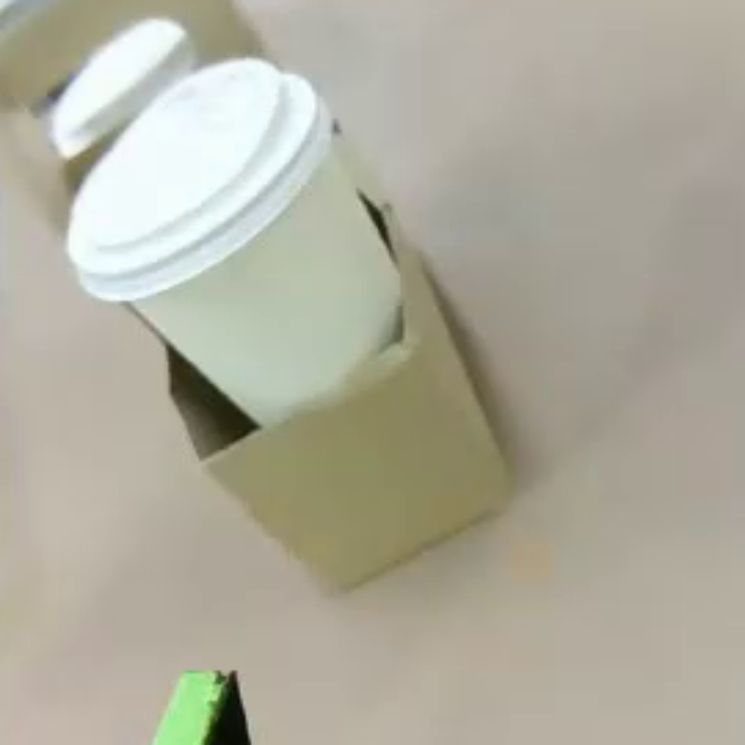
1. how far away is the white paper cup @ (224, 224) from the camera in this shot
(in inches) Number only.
10.3
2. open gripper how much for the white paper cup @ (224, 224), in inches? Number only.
2.9
